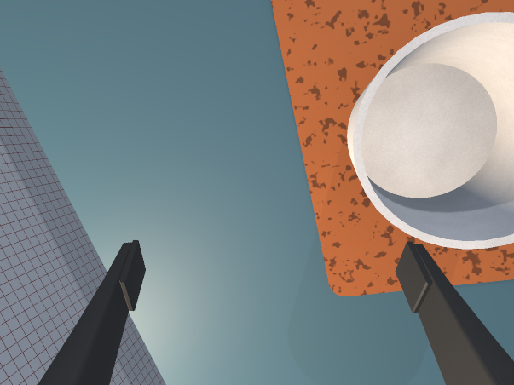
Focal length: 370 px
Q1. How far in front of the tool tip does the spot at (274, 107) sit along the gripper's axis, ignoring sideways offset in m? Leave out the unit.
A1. 0.119

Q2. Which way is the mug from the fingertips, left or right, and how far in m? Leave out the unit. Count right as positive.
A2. +0.098

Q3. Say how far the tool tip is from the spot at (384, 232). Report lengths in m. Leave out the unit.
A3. 0.115

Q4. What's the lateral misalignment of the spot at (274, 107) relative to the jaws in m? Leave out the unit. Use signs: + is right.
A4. +0.008

